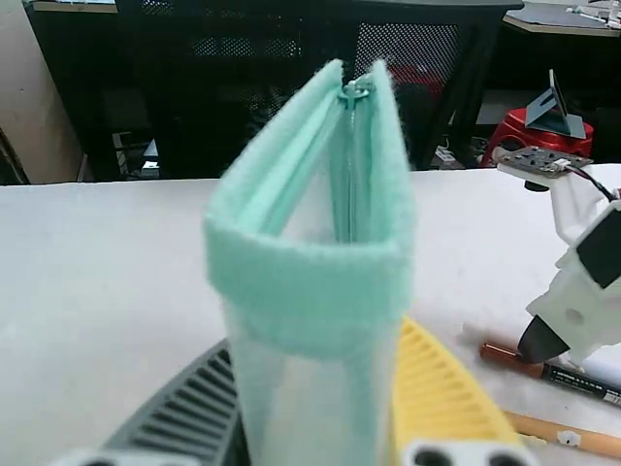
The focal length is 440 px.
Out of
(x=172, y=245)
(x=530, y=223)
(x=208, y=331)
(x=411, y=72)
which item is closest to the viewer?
(x=208, y=331)

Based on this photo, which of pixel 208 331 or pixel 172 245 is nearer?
pixel 208 331

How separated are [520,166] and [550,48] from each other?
216.7cm

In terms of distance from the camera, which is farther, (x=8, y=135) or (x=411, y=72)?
(x=8, y=135)

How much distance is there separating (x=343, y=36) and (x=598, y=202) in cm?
36.2

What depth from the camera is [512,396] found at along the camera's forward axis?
28.6cm

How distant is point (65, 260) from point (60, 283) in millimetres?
28

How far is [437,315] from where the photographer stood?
13.39 inches

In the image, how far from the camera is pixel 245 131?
0.622 meters

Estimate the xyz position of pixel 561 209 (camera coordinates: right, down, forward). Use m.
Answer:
(0.140, -0.015, 0.247)

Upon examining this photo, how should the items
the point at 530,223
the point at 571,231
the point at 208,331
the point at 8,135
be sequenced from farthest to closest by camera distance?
1. the point at 8,135
2. the point at 530,223
3. the point at 208,331
4. the point at 571,231

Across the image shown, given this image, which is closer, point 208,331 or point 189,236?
point 208,331

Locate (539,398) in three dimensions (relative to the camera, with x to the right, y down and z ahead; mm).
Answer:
(148, 106, 286)

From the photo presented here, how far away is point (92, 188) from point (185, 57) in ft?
0.649

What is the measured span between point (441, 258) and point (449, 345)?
0.101 metres

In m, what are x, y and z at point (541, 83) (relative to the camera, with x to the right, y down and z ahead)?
(1.121, -0.739, 2.137)

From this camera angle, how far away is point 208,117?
0.602 metres

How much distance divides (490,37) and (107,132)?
1.461m

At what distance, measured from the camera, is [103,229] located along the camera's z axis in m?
0.391

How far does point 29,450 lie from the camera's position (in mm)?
235

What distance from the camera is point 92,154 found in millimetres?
1421

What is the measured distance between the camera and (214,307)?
32.8cm

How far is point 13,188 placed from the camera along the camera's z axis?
0.430m
